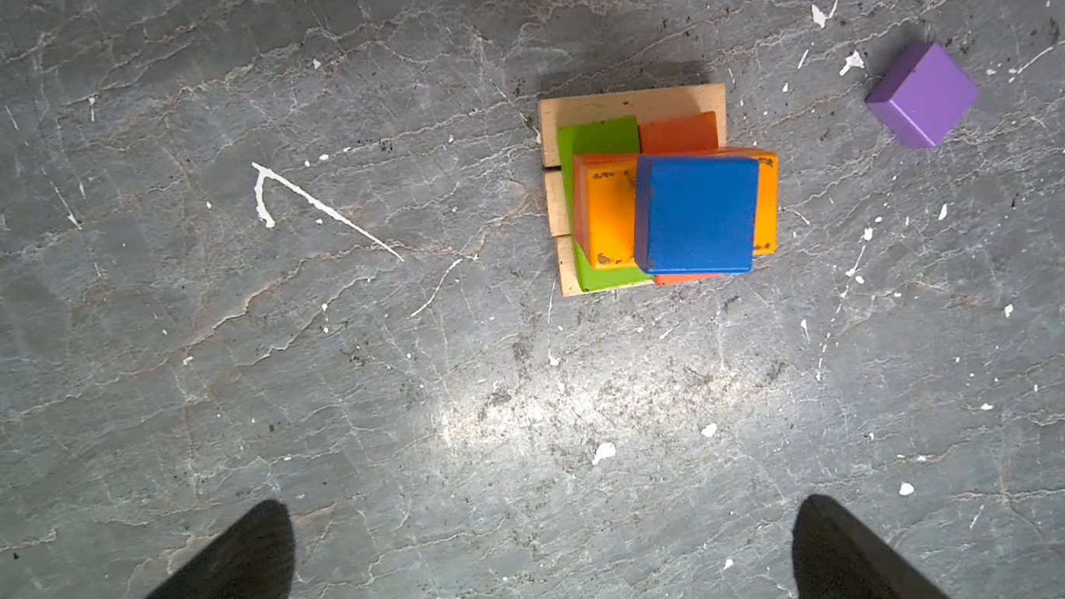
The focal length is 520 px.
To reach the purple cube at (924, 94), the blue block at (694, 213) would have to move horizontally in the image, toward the right.
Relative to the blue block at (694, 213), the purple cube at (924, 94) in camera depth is farther.
